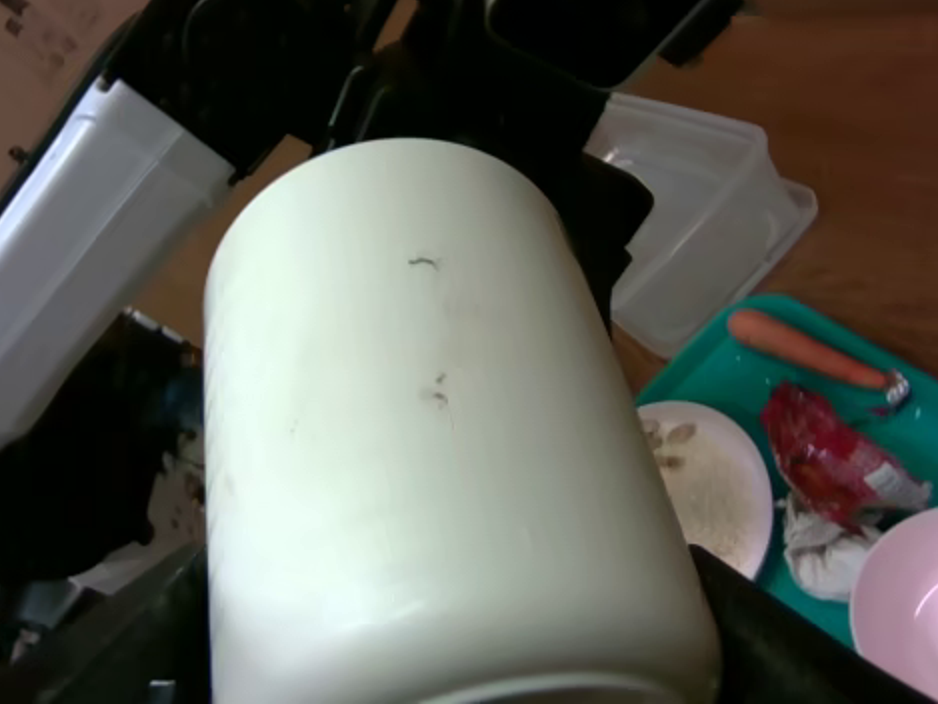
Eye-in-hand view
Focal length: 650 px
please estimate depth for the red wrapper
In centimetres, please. 40.6
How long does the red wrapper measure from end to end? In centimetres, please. 9.7
